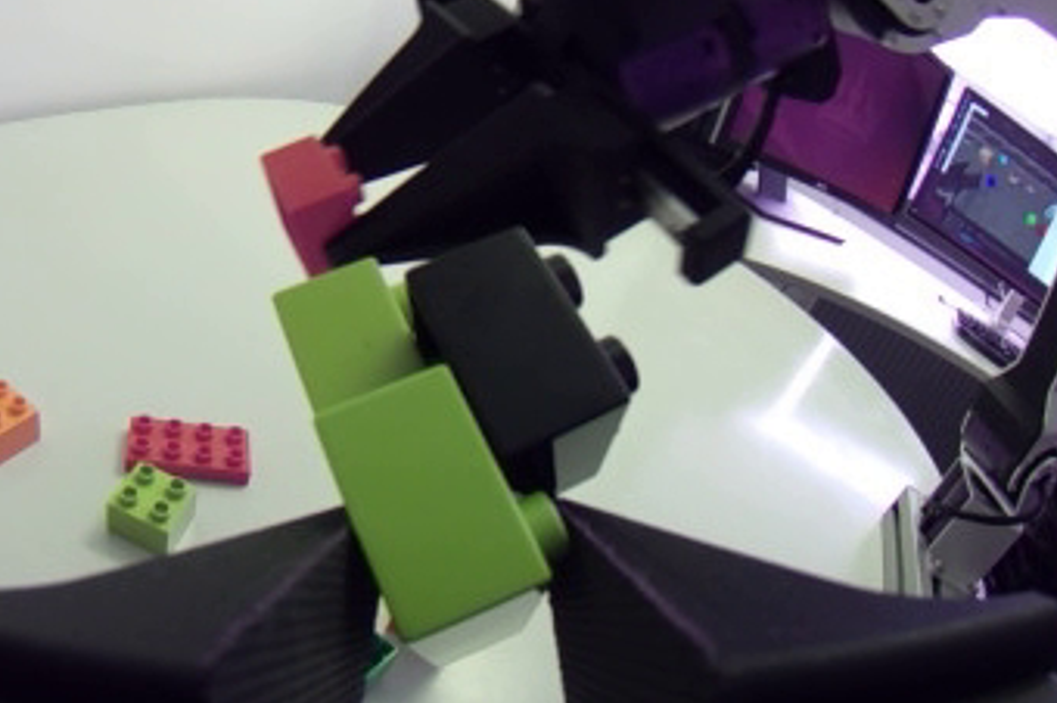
How much does the lime green brick at 411,468 measure along its longest side?
Answer: close to 3.2 cm
depth of the black brick at 517,353
Answer: About 9.9 cm.
Do you know how wide the lime green brick at 411,468 is?
Answer: Around 2.0 cm across.
Work out how far the lime green brick at 411,468 is from the camera's viewpoint.
Answer: Its depth is about 8.9 cm.
